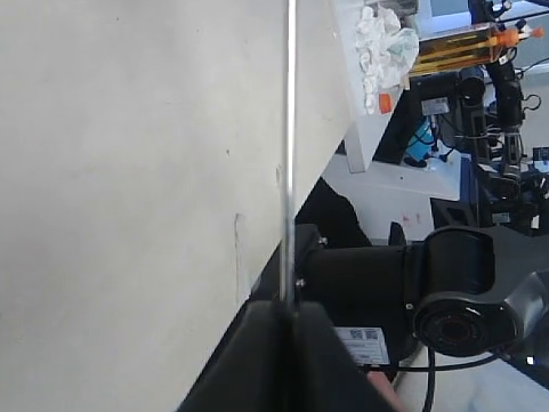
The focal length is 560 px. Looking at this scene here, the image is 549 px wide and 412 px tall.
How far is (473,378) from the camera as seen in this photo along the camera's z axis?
1.03 metres

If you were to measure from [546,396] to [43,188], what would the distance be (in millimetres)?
1046

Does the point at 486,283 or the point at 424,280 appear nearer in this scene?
the point at 486,283

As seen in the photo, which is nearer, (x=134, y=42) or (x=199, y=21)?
(x=134, y=42)

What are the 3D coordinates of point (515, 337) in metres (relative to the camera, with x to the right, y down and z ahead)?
(0.165, 0.090, 0.388)

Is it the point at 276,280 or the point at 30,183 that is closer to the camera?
the point at 30,183

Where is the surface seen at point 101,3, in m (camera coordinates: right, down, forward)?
(-0.093, -0.109, 0.304)

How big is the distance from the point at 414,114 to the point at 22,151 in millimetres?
1265

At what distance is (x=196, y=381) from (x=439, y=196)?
1.39m

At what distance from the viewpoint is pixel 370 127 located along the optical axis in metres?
0.90

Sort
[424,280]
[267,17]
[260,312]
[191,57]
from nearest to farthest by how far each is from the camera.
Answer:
1. [260,312]
2. [191,57]
3. [424,280]
4. [267,17]

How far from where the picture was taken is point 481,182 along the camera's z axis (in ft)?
4.99

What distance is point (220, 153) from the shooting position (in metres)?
0.41

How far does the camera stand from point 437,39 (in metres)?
1.18

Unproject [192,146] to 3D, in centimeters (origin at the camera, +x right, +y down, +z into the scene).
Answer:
(-5.5, -4.0, 37.8)

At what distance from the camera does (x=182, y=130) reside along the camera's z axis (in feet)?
1.21

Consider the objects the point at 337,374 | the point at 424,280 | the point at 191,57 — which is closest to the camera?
the point at 337,374

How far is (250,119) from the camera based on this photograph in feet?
1.55

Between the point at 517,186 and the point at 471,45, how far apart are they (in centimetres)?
47.5

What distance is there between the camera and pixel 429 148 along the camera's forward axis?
1.53 m

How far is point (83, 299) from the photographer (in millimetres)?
271

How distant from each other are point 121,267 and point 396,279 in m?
0.23

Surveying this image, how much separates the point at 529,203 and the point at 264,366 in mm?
1952
